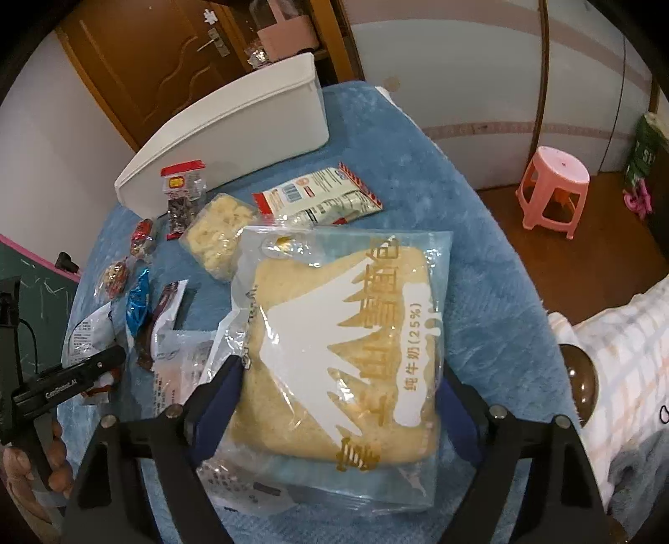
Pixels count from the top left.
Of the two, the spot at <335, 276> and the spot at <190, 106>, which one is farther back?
the spot at <190, 106>
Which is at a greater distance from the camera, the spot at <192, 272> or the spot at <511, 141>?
the spot at <511, 141>
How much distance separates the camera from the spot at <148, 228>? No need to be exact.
10 in
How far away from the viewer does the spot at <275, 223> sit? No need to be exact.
7 in
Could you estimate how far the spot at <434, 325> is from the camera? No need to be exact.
4 in
